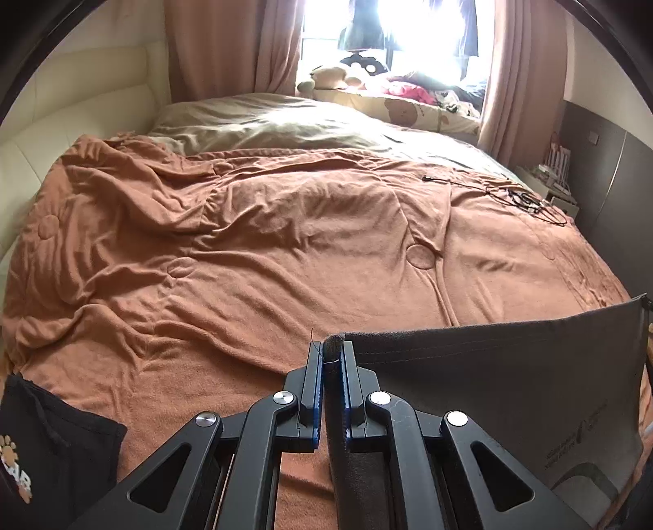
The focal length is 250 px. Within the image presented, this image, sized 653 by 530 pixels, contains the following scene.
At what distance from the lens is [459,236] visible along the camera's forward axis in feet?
1.403

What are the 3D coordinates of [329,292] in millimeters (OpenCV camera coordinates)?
(2, 13, 333)

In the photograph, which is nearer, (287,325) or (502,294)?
(287,325)

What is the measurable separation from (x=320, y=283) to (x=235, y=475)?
11.89 inches

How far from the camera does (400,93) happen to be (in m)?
1.128

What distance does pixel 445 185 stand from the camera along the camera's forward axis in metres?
0.577

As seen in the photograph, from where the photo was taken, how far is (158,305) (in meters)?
0.295

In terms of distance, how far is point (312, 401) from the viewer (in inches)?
3.10

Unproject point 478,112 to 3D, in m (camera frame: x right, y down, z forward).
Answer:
(1.022, -1.162, 1.196)

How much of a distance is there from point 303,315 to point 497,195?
0.682 m

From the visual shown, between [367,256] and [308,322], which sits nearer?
[308,322]

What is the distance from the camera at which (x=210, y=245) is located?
0.384 meters

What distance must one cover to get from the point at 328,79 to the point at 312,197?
1066mm

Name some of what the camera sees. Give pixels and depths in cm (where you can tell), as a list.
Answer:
- orange blanket (253,261): 35.9 cm
- black garment (49,444)
- grey garment (509,379)

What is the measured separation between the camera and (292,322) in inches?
11.48

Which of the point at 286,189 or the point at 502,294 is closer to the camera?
the point at 502,294

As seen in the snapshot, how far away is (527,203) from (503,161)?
35.29 inches

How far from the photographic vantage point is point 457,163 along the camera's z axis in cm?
77.3
